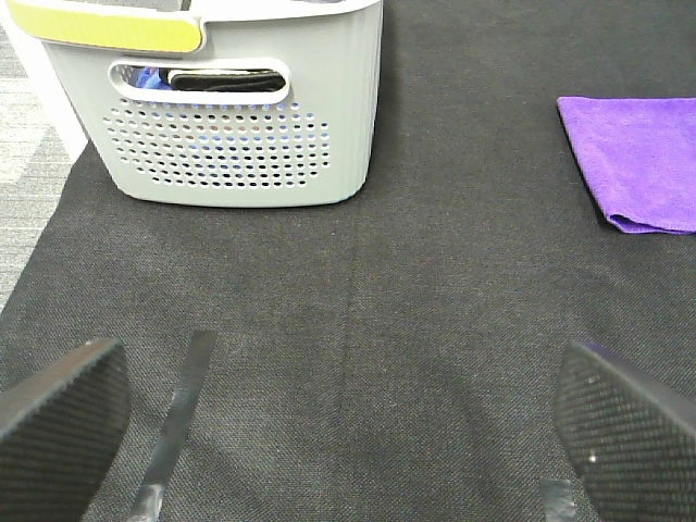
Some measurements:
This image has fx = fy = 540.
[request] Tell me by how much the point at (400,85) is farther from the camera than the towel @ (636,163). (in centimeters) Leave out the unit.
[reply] 9.8
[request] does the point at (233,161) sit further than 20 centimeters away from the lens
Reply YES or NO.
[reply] YES.
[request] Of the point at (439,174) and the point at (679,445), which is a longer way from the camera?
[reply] point at (439,174)
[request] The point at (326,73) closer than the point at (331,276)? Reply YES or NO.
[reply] YES.
